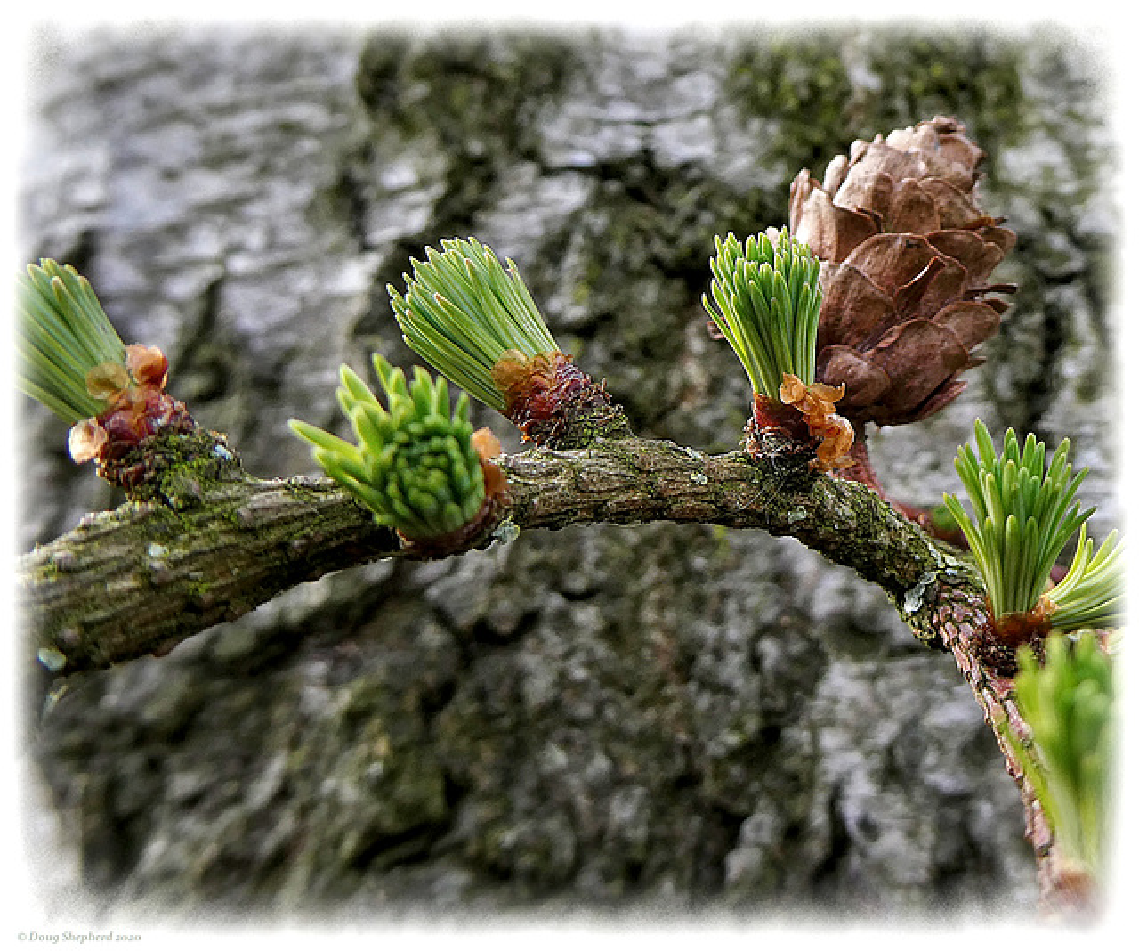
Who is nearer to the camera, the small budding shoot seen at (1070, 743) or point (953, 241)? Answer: Going with the small budding shoot seen at (1070, 743).
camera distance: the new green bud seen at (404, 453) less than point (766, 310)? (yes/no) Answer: yes
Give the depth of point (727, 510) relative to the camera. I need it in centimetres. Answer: Depth: 12.0 cm.
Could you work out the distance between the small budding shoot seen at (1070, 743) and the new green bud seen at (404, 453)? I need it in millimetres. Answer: The distance is about 58 mm.
